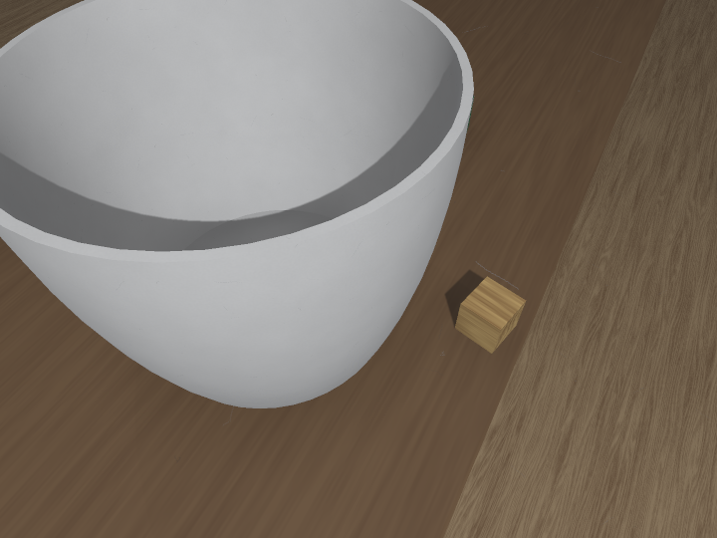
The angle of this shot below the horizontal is 51°.
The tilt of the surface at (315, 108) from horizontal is 81°.
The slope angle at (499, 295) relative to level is 0°.
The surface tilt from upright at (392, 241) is 2°.
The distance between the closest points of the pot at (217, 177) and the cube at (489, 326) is 3 centimeters.
